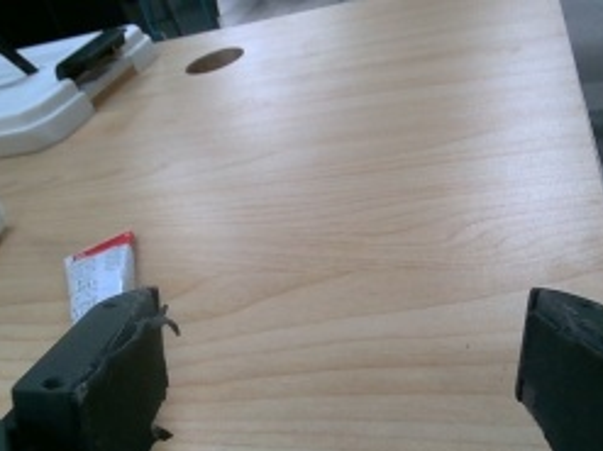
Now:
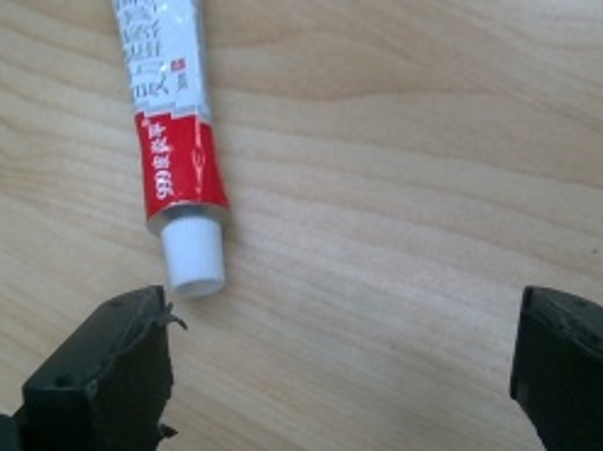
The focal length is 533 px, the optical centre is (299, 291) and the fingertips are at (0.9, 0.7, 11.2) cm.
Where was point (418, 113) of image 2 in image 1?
[299, 300]
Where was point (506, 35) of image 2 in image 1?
[354, 238]
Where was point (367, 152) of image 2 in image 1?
[263, 336]
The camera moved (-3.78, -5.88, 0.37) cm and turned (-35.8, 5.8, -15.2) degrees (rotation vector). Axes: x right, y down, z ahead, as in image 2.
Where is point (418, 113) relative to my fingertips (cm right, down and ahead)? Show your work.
Same point in image 1: (299, 300)
Lens distortion: small
With the camera's turn undone = (299, 300) rotated by (35.8, -5.8, 15.2) degrees = (287, -85)
Shift in y = -85 − 113 = -198 px
Pixels from centre = -85 − 291 = -376 px
Depth = (focal length × move down − pixels from centre × move ahead) / shift = (533 × (-5.88) − (-376) × 0.37) / (-198) = (-3134.04 − (-139.12)) / (-198) = -2994.92 / (-198) = 15.1 cm
Right of the camera = (x − centre x) × depth / focal length = (418 − 299) × 15.1 / 533 = 3.4 cm
Down from the camera = (y − centre y) × depth / focal length = (113 − 291) × 15.1 / 533 = -5.0 cm
Offset = (right, down, depth) − fingertips = (3.4, -5.0, 15.1) − (0.9, 0.7, 11.2) = (2.5, -5.7, 3.9) cm
Between the fingers? no
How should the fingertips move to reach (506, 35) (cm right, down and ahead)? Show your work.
Same point in image 1: (354, 238)
Lens distortion: small
With the camera's turn undone = (354, 238) rotated by (35.8, -5.8, 15.2) degrees = (377, -156)
Shift in y = -156 − 35 = -191 px
Pixels from centre = -156 − 291 = -447 px
Depth = (focal length × move down − pixels from centre × move ahead) / shift = (533 × (-5.88) − (-447) × 0.37) / (-191) = (-3134.04 − (-165.39)) / (-191) = -2968.65 / (-191) = 15.5 cm
Right of the camera ≈ 6.1 cm
Down from the camera ≈ -7.6 cm
Offset = (right, down, depth) − fingertips = (6.1, -7.6, 15.5) − (0.9, 0.7, 11.2) = (5.2, -8.3, 4.3) cm
Between the fingers? no
